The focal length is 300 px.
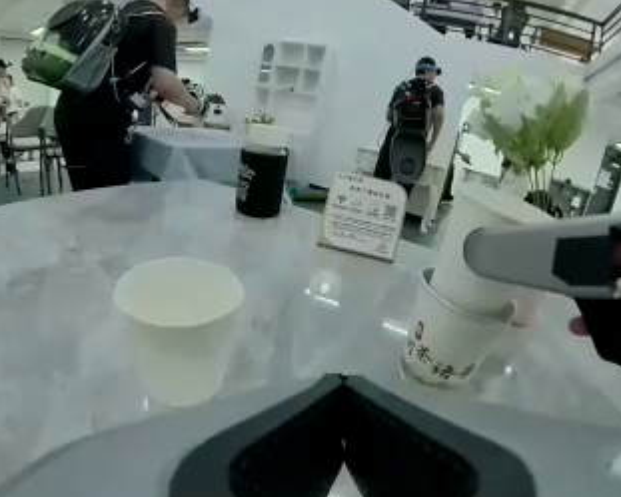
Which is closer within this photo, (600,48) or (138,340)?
(138,340)

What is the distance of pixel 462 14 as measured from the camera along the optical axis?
364.8 cm

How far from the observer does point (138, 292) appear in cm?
15.8

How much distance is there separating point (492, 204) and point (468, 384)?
0.537 feet

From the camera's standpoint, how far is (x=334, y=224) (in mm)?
444

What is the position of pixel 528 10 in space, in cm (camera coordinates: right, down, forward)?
(337.6, -376.2, 322.1)

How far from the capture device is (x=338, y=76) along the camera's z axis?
10.687 feet

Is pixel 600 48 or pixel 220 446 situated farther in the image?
pixel 600 48

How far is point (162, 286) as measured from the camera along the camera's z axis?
16.8 centimetres

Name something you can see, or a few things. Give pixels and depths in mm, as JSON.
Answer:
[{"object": "plain white paper cup", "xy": [178, 326], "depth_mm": 142}, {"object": "printed cup", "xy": [450, 334], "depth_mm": 179}]

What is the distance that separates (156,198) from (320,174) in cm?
326.5

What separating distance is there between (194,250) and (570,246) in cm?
37.0

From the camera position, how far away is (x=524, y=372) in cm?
24.1

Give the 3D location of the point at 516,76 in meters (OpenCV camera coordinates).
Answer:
(0.213, -0.180, 0.245)

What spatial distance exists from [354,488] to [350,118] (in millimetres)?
3631

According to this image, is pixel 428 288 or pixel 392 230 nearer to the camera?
pixel 428 288

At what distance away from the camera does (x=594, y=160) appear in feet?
11.571

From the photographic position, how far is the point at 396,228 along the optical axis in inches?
17.00
